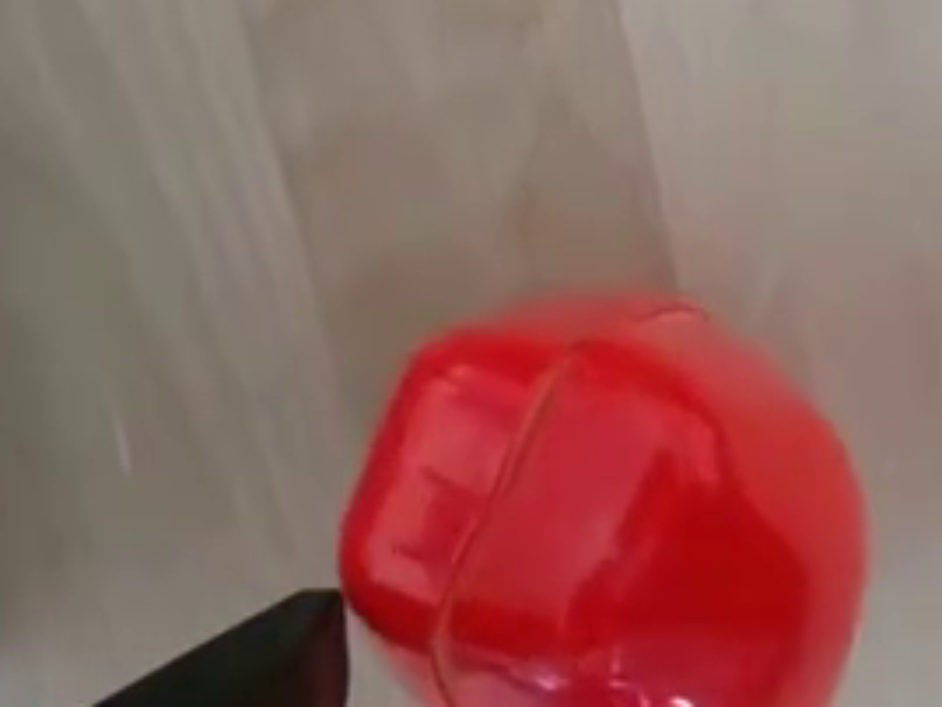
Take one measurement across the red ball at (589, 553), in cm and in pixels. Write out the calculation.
Real size ≈ 5.2 cm
Edges: (341, 553), (863, 553)
Size in the image = 863 − 341 = 522 px
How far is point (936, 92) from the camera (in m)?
0.136
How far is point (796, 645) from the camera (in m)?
0.108
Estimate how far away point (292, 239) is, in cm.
15.0
